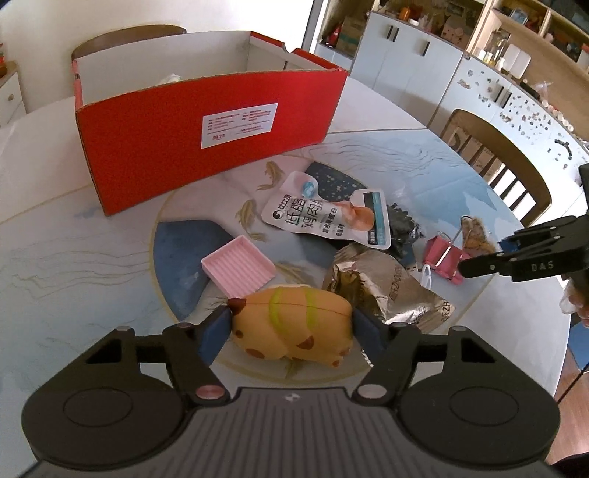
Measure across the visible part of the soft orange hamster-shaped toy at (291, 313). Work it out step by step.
Real size ≈ 4.1 cm
Endpoints: (286, 358), (295, 285)
Size in the image = √((295 − 286)² + (358 − 285)²) = 74 px
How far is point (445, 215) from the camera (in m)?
0.319
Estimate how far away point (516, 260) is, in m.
0.167
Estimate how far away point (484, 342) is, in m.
0.074
